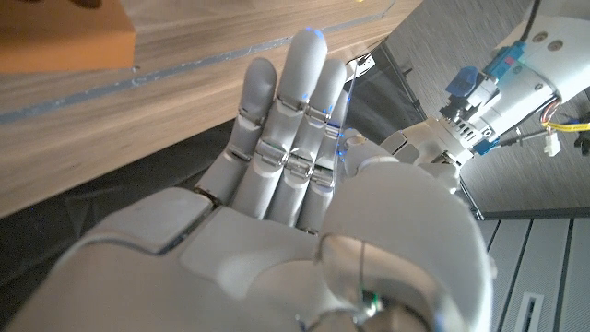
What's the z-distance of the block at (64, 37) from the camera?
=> about 136 mm
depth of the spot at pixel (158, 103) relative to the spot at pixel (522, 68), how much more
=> about 163 mm
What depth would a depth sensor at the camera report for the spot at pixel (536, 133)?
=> about 1299 mm
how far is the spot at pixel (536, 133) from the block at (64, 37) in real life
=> about 2032 mm
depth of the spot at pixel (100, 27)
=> about 146 mm
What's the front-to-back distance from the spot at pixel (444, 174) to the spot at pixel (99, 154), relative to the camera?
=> about 161 mm
